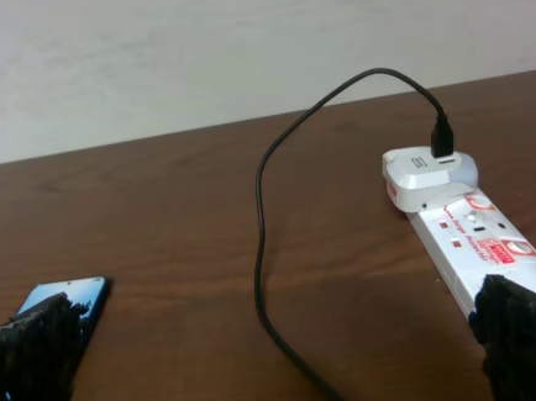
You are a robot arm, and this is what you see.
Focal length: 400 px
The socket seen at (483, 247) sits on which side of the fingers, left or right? Right.
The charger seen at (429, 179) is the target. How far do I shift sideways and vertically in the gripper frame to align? Right by 13 cm and down by 6 cm.
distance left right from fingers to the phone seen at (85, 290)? Left by 15 cm.
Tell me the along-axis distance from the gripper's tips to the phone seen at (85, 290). 20 cm.
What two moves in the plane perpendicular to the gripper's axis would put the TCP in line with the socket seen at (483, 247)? Right by 16 cm and down by 9 cm.
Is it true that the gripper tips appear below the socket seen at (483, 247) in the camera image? Yes.
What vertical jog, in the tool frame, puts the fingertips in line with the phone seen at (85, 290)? Down by 16 cm.
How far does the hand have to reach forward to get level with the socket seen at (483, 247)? 17 cm.
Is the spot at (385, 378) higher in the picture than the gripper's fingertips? No.
